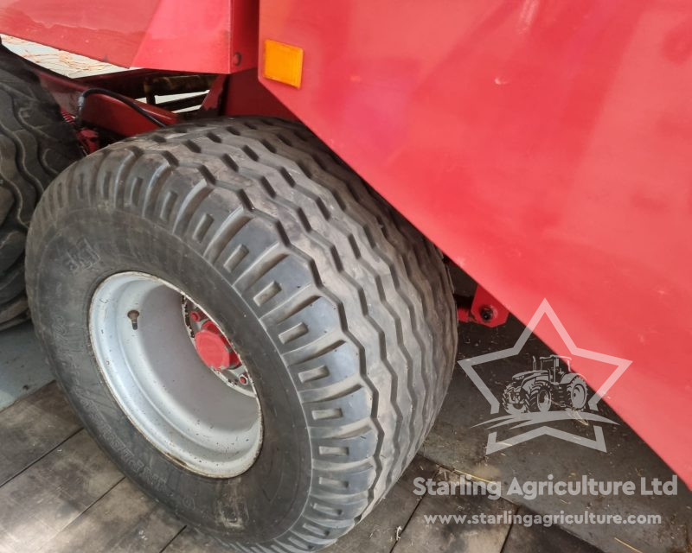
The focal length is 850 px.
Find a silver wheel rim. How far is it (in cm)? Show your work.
Position in the image: (170, 378)
Opposite edges: (101, 283), (240, 473)
Size in pixels = √((240 - 101)² + (473 - 283)²) = 235 px
Actual size ≈ 51.4 cm
Depth = focal length × actual size / size in pixels = 850 × 51.4 / 235 = 185.9 cm
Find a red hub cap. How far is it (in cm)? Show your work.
Position in the image: (215, 348)
Opposite edges: (201, 329), (231, 368)
Size in pixels = √((231 - 201)² + (368 - 329)²) = 49 px
Actual size ≈ 10.0 cm
Depth = focal length × actual size / size in pixels = 850 × 10.0 / 49 = 173.5 cm
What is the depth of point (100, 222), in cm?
158.4
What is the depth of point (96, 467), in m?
1.987
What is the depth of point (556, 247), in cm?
130.1
